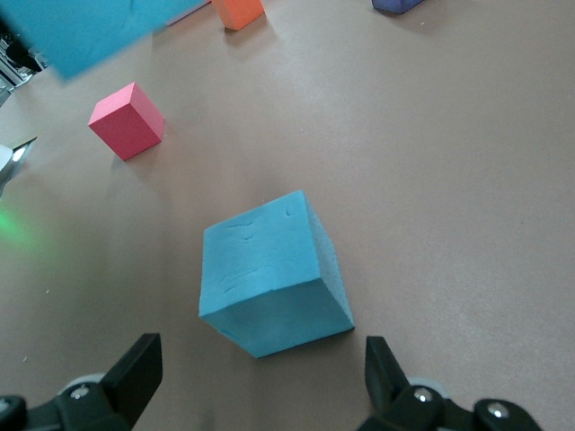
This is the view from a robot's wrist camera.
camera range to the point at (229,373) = 21 cm
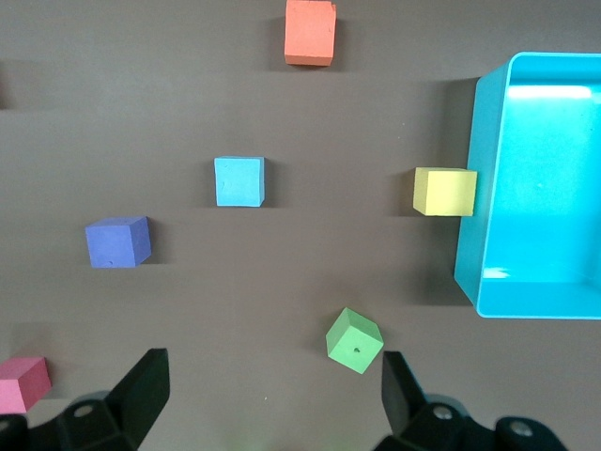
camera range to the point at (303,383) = 62 cm
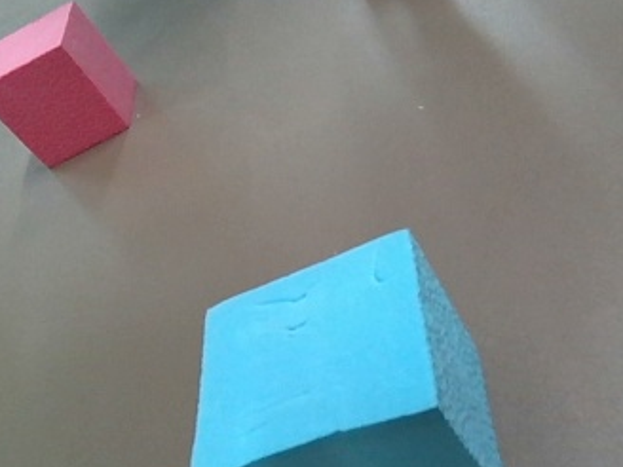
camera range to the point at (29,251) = 42 cm
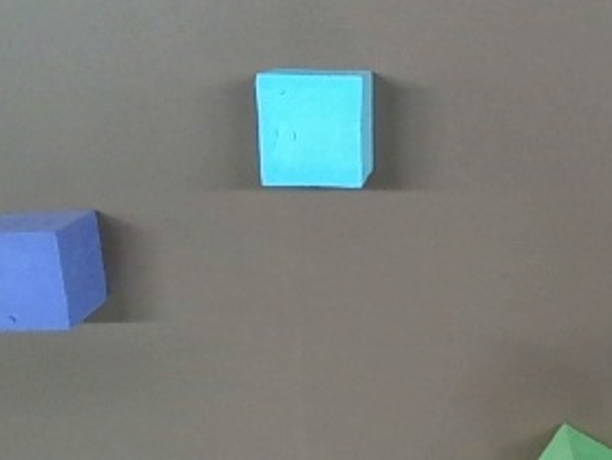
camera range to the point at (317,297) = 57 cm
